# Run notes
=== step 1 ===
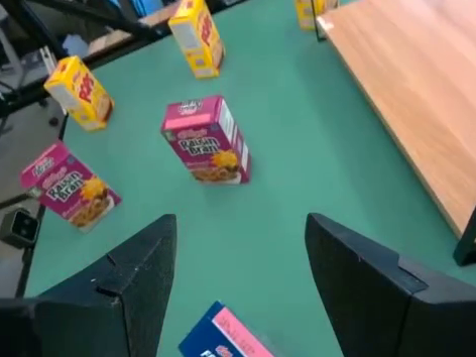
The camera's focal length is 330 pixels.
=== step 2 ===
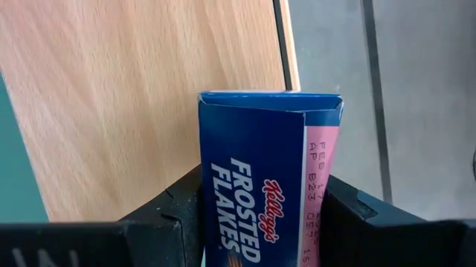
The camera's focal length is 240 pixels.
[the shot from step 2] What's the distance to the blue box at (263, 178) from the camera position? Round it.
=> 7 cm
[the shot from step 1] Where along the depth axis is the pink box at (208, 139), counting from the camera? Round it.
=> 36 cm
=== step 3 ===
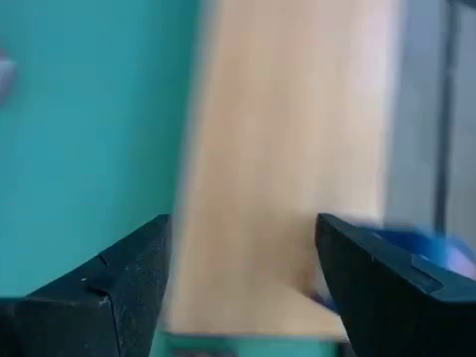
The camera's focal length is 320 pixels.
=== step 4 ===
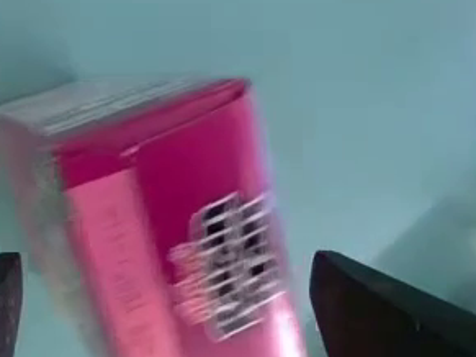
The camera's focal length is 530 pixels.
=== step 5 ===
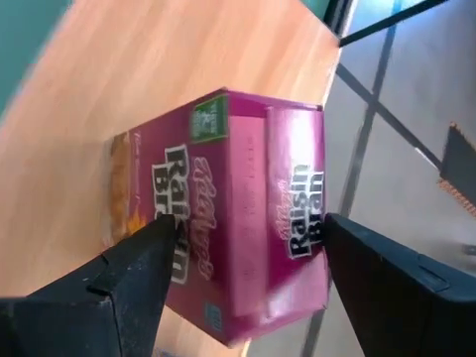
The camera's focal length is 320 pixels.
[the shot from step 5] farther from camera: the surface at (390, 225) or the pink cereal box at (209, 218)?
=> the surface at (390, 225)
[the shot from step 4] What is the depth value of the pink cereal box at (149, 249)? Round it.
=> 11 cm
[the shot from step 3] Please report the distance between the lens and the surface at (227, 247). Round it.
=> 29 cm
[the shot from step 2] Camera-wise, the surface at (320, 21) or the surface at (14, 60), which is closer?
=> the surface at (14, 60)
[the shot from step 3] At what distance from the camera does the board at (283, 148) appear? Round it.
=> 31 cm
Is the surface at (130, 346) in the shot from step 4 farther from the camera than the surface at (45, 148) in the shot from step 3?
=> no
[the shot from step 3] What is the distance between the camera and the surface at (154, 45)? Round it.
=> 31 cm
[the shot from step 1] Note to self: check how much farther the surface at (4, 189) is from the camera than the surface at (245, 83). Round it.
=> 132 cm
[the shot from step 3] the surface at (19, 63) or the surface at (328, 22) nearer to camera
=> the surface at (19, 63)
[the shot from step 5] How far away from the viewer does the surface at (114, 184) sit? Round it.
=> 18 cm
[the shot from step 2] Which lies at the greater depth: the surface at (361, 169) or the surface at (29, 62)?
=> the surface at (361, 169)
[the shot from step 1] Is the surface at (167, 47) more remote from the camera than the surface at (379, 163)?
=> yes
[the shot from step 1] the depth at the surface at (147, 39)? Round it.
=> 68 cm
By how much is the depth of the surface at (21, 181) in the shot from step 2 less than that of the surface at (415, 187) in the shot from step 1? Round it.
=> 15 cm
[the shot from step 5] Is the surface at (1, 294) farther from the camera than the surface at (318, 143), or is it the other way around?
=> the surface at (1, 294)
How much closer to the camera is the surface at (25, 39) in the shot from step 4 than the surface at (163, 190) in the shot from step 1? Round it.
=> 27 cm
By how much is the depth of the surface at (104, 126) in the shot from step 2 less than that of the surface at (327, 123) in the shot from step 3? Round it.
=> 15 cm
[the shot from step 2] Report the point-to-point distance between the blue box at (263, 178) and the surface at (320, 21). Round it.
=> 145 cm
